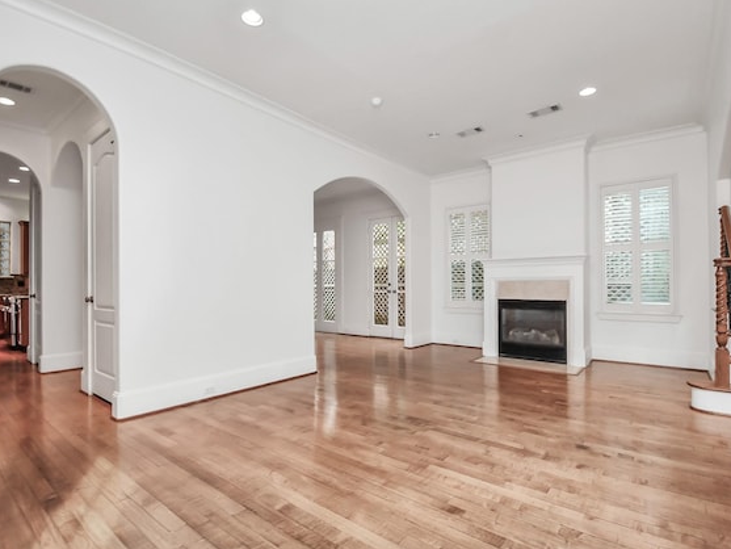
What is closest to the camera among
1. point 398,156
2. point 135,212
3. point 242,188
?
point 135,212

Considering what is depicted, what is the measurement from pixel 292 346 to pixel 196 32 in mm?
3117

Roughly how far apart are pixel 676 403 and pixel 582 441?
5.04 feet

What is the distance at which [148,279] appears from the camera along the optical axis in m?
3.38

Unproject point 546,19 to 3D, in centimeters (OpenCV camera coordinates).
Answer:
(134, -188, 295)

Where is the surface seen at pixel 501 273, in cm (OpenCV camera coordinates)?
(202, -1, 592)

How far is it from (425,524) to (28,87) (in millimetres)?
4928

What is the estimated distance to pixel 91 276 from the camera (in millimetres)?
3856

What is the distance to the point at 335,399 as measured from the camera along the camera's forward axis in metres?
3.72

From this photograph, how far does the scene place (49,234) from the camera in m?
4.88

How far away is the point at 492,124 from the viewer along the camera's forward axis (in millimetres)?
4902

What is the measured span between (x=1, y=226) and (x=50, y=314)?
5.79 meters

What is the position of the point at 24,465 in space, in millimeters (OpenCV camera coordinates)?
(-2031, 1136, 2381)

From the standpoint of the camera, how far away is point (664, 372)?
4.78 m

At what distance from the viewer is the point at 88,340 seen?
3857mm

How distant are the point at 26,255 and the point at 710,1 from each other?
11.2 meters

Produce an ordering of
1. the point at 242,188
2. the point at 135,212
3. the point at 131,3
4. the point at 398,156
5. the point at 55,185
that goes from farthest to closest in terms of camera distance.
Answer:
the point at 398,156 → the point at 55,185 → the point at 242,188 → the point at 135,212 → the point at 131,3

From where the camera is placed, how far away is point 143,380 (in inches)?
131

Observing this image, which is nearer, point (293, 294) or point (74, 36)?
point (74, 36)

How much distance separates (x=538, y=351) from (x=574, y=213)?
6.36 feet

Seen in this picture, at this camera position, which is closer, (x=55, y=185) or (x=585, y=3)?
(x=585, y=3)

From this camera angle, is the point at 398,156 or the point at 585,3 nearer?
the point at 585,3

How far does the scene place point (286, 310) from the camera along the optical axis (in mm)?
4536
